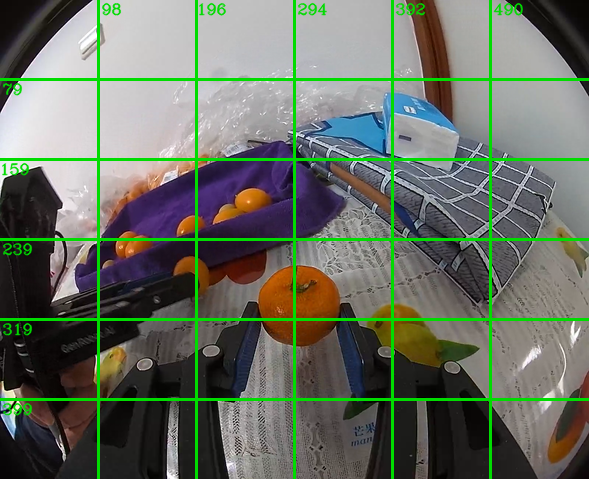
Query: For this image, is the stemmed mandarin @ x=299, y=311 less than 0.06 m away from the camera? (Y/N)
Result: N
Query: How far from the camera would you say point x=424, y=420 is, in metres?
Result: Around 0.082 m
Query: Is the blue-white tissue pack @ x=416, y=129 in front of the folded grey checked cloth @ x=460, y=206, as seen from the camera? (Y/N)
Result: N
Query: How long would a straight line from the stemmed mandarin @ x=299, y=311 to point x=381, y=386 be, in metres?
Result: Around 0.048 m
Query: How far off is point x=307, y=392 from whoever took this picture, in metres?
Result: Around 0.111 m
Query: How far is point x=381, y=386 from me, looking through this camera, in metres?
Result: Around 0.064 m
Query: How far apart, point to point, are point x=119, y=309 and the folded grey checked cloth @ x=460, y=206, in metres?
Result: Around 0.244 m
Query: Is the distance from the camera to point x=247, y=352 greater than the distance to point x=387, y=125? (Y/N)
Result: N
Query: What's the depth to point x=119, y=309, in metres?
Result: Around 0.084 m
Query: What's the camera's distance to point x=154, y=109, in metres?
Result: Around 0.381 m
